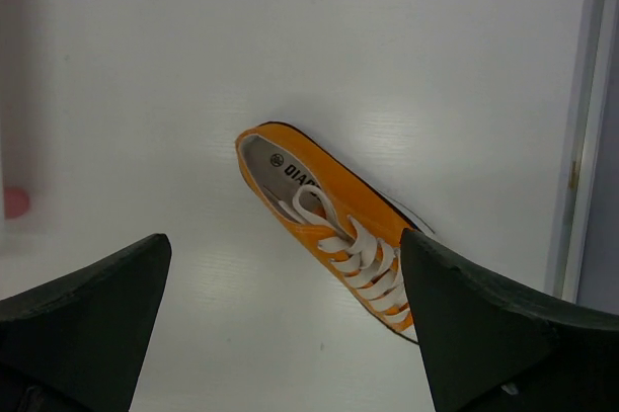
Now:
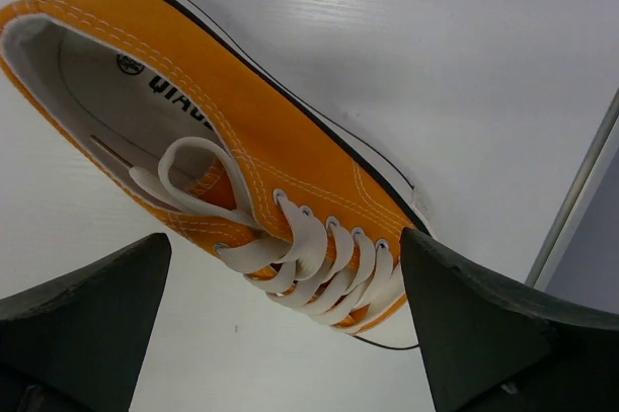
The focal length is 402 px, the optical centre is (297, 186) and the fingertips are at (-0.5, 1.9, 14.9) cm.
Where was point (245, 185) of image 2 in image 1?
[333, 209]
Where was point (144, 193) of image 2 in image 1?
[284, 213]
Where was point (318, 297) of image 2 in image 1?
[372, 284]
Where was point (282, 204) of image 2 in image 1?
[351, 220]
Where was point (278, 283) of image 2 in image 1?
[348, 265]
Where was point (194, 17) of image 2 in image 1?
[309, 138]
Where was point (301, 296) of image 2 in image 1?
[361, 279]
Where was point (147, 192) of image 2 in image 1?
[286, 212]
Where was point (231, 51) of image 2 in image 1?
[326, 152]
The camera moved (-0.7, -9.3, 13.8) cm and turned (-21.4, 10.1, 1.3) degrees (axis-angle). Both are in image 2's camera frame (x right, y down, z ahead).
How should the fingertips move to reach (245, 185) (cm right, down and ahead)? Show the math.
In image 1: (333, 209)
Lens distortion: small
With the camera's turn undone = (333, 209) rotated by (21.4, -10.1, -1.3) degrees = (260, 54)
Disparity in y = 54 - 185 = -131 px
Pixels from centre = 54 - 186 = -132 px
Depth = (focal length * move down - pixels from centre * move ahead) / disparity = (402 * (-9.3) - (-132) * 13.8) / (-131) = (-3738.6 - (-1821.6)) / (-131) = -1917 / (-131) = 14.6 cm
Right of the camera = (x - centre x) * depth / focal length = (245 - 297) * 14.6 / 402 = -1.9 cm
Down from the camera = (y - centre y) * depth / focal length = (185 - 186) * 14.6 / 402 = 0.0 cm
Offset = (right, down, depth) - fingertips = (-1.9, 0.0, 14.6) - (-0.5, 1.9, 14.9) = (-1.4, -1.9, -0.3) cm
If I closed now, would that point be between the fingertips? maybe
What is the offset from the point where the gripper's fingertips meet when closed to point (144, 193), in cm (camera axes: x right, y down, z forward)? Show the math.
In image 1: (284, 213)
Lens distortion: small
With the camera's turn undone = (284, 213) rotated by (21.4, -10.1, -1.3) degrees = (208, 58)
Disparity in y = 58 - 193 = -135 px
Pixels from centre = 58 - 186 = -128 px
Depth = (focal length * move down - pixels from centre * move ahead) / disparity = (402 * (-9.3) - (-128) * 13.8) / (-135) = (-3738.6 - (-1766.4)) / (-135) = -1972.2 / (-135) = 14.6 cm
Right of the camera = (x - centre x) * depth / focal length = (144 - 297) * 14.6 / 402 = -5.6 cm
Down from the camera = (y - centre y) * depth / focal length = (193 - 186) * 14.6 / 402 = 0.3 cm
Offset = (right, down, depth) - fingertips = (-5.6, 0.3, 14.6) - (-0.5, 1.9, 14.9) = (-5.1, -1.6, -0.3) cm
If I closed now, would that point be between the fingertips? no
